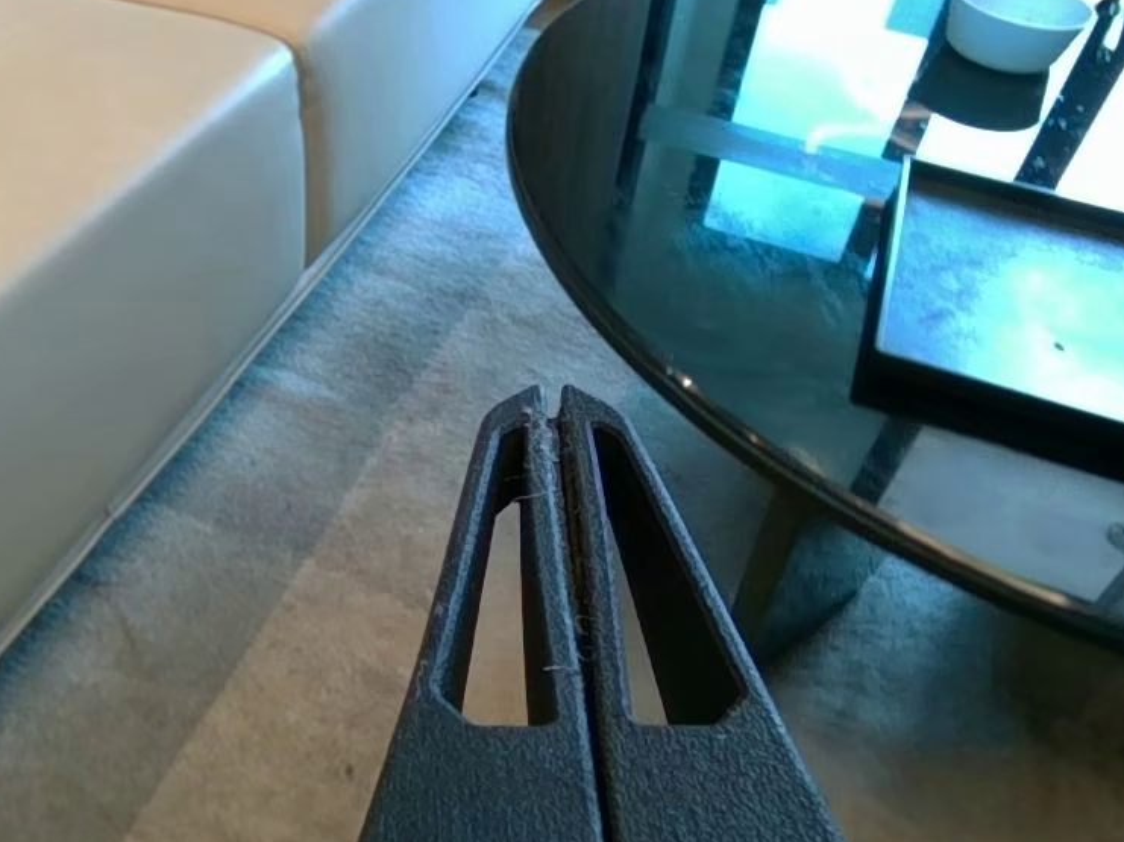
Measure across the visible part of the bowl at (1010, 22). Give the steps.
Physical size ~ 10.5 cm
Opposite edges: (949, 7), (1072, 38)
Apparent size = sqrt((1072 - 949)**2 + (38 - 7)**2) = 127 px
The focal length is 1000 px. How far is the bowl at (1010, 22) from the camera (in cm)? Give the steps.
Depth = focal length * physical size / apparent size = 1000 * 10.5 / 127 = 82.7 cm
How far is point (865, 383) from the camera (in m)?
0.575
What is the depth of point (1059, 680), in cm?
95.8
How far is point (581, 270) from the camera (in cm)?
64.0
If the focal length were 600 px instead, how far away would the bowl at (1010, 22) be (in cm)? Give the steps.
Depth = focal length * physical size / apparent size = 600 * 10.5 / 127 = 49.6 cm
